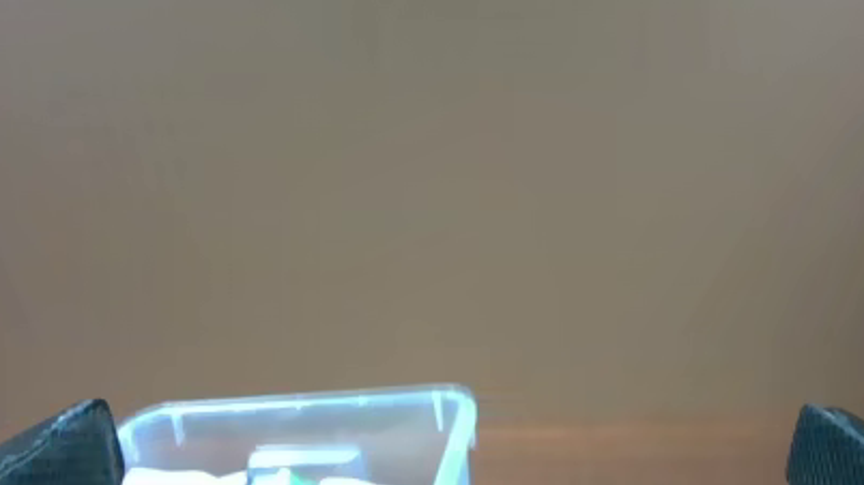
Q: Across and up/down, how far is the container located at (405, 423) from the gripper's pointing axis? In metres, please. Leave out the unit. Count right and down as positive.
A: -0.051, 0.297
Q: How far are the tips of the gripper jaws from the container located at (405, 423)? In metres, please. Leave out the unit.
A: 0.435
